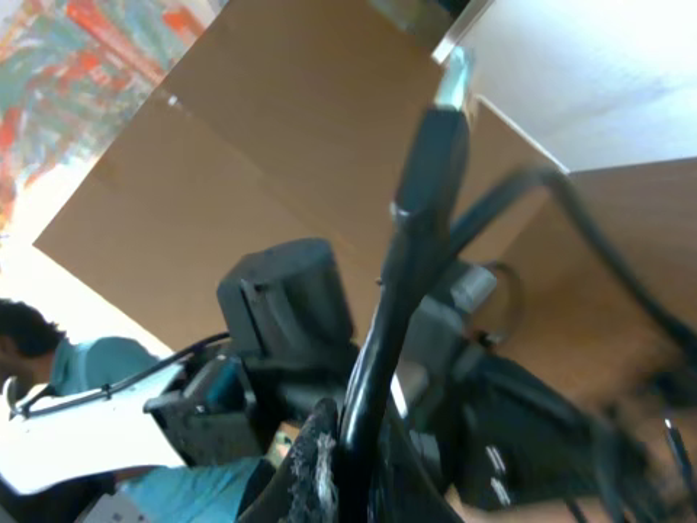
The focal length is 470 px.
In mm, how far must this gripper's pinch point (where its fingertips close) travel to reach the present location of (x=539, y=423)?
154

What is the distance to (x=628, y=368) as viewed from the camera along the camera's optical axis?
1.667ft

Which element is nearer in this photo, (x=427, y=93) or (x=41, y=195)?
(x=427, y=93)

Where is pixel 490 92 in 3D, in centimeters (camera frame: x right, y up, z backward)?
(27.7, 33.1, -91.3)

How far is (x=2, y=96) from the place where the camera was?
2.309 metres

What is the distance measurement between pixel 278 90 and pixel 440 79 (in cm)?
33.5

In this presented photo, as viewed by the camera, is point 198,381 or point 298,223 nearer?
point 198,381

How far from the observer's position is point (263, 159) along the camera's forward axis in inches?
37.59

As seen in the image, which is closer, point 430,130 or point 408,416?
point 430,130

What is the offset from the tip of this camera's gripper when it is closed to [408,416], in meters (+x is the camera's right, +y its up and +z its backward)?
(0.027, -0.038, -0.125)

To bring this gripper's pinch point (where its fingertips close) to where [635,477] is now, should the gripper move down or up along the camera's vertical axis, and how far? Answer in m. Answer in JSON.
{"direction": "down", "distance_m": 0.055}

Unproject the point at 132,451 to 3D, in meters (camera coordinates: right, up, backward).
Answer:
(-0.143, -0.125, -0.312)

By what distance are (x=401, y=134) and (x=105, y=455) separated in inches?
31.79

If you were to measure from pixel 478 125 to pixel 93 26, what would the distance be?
7.181 ft

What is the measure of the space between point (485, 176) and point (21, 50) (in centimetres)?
243.7

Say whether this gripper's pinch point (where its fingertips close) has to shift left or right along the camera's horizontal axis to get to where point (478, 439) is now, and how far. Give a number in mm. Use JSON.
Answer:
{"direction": "right", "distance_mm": 56}

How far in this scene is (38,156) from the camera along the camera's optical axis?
2367 mm

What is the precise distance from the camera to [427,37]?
962 millimetres

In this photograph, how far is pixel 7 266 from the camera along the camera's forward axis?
2.425 meters

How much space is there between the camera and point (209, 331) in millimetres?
981

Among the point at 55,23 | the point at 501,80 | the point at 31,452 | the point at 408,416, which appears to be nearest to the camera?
the point at 408,416

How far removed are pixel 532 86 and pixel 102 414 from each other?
78.2cm

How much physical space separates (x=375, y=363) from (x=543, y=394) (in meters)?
0.172

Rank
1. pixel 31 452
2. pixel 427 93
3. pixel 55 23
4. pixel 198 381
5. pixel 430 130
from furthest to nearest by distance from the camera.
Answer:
1. pixel 55 23
2. pixel 427 93
3. pixel 31 452
4. pixel 198 381
5. pixel 430 130

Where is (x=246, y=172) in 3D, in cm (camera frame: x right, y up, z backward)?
(-20.6, 18.1, -95.6)

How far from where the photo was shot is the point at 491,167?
0.991 meters

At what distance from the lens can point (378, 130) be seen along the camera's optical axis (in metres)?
0.966
